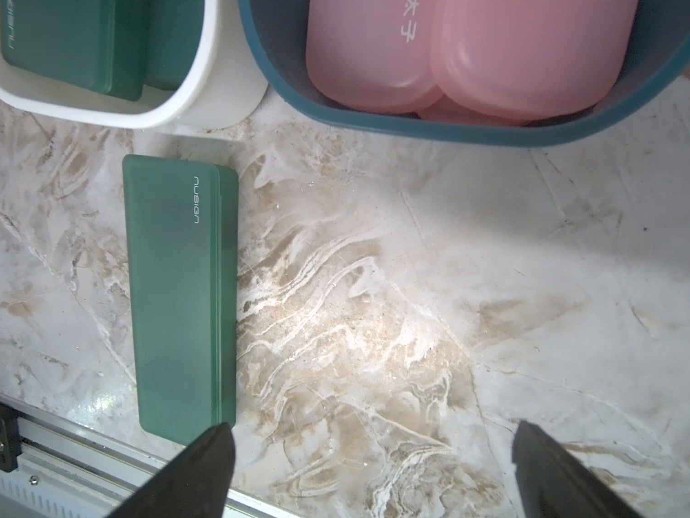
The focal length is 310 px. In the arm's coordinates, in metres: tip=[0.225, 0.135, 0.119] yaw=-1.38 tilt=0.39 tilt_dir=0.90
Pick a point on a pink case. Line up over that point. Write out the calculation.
Pink case: pixel (370, 33)
Spot straight below the gripper: (420, 322)
Error right in the picture ≈ -0.020 m
Error up in the picture ≈ 0.137 m
Picture right, in the arm's axes = (cos(yaw), sin(yaw)) = (cos(-1.38), sin(-1.38)) = (0.190, -0.982)
Picture up, in the arm's axes = (-sin(yaw), cos(yaw)) = (0.982, 0.190)
Move = error right × picture right + error up × picture up = -0.020 × (0.190, -0.982) + 0.137 × (0.982, 0.190) = (0.131, 0.046) m
Target = tip + move = (0.225, 0.135) + (0.131, 0.046) = (0.356, 0.181) m
Length of the move = √(0.131² + 0.046²) = 0.139 m
Lined up already (within 0.02 m)? 0.139 ≥ 0.02, so no
